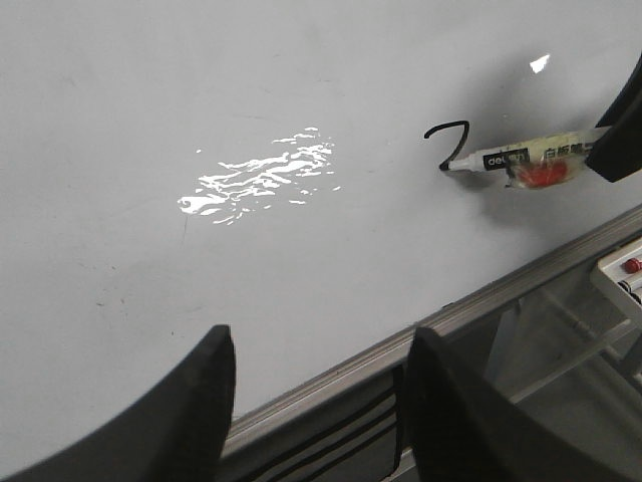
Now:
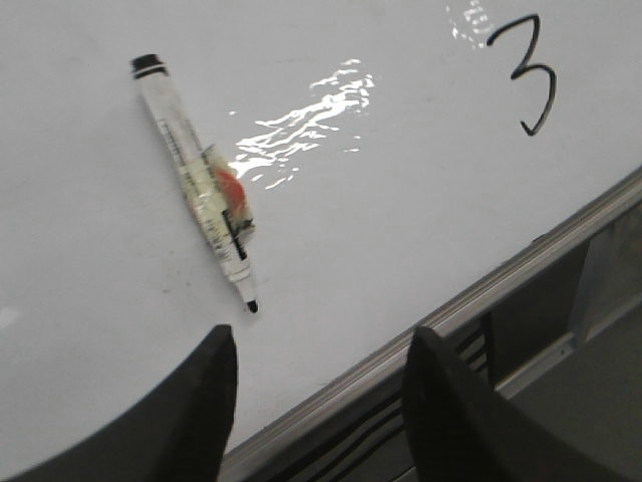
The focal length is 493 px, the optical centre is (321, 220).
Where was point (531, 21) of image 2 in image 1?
[462, 126]
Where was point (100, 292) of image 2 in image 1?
[36, 294]
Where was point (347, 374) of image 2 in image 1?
[259, 410]
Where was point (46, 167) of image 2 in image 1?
[12, 167]
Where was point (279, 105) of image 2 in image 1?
[241, 153]
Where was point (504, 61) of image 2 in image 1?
[435, 153]
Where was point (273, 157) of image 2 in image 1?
[227, 195]
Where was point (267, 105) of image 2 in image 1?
[230, 151]
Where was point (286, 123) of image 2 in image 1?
[244, 168]
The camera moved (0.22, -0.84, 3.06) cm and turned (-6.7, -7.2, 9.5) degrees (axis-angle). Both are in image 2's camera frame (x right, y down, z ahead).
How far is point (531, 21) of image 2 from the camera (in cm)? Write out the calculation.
In image 1: (462, 126)
Lens distortion: small
With the camera's turn undone = (462, 126) rotated by (6.7, 7.2, -9.5) degrees = (514, 30)
Disparity in x = 514 - 531 = -17 px
Pixels from centre = 514 - 321 = 193 px
Depth = (focal length * move right - pixels from centre * move ahead) / disparity = (493 * 0.22 - 193 * 3.06) / (-17) = (108.46 - 590.58) / (-17) = -482.12 / (-17) = 28.4 cm
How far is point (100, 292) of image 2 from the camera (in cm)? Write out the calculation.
In image 1: (36, 294)
Lens distortion: small
With the camera's turn undone = (36, 294) rotated by (6.7, 7.2, -9.5) degrees = (127, 271)
Disparity in x = 127 - 100 = 27 px
Pixels from centre = 127 - 321 = -194 px
Depth = (focal length * move right - pixels from centre * move ahead) / disparity = (493 * 0.22 - (-194) * 3.06) / 27 = (108.46 - (-593.64)) / 27 = 702.1 / 27 = 26.0 cm
